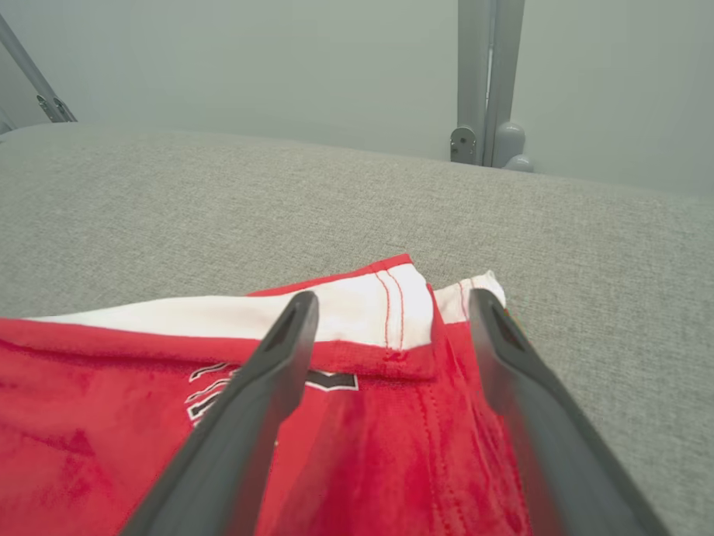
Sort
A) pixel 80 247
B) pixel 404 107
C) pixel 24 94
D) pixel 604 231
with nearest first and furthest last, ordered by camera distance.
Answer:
pixel 604 231, pixel 80 247, pixel 404 107, pixel 24 94

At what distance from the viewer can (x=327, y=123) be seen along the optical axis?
0.603 metres

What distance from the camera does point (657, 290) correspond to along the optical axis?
0.152 metres

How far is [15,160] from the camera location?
1.199 feet

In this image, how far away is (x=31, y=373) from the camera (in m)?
0.164

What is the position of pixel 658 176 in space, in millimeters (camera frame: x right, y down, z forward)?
(362, -110, 432)

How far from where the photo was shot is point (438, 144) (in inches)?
21.49

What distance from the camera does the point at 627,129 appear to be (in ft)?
1.354

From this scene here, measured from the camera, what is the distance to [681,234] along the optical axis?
0.172m

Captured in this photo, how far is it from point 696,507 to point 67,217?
358 millimetres

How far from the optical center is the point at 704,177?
15.92 inches

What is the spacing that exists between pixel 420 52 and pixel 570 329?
42.3 centimetres

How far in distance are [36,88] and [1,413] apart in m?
1.023

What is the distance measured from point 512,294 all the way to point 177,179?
243 mm

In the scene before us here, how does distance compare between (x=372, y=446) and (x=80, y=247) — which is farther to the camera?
(x=80, y=247)

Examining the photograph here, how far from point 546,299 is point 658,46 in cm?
35.8

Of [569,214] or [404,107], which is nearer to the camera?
[569,214]

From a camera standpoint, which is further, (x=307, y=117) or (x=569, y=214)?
(x=307, y=117)

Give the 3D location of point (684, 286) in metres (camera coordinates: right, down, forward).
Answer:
(0.139, 0.008, 0.151)

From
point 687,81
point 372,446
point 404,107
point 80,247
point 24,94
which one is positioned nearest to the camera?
point 372,446

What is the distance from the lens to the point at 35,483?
0.446ft

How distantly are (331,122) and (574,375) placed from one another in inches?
21.52

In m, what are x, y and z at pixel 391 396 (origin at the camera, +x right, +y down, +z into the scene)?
(0.013, 0.046, 0.136)
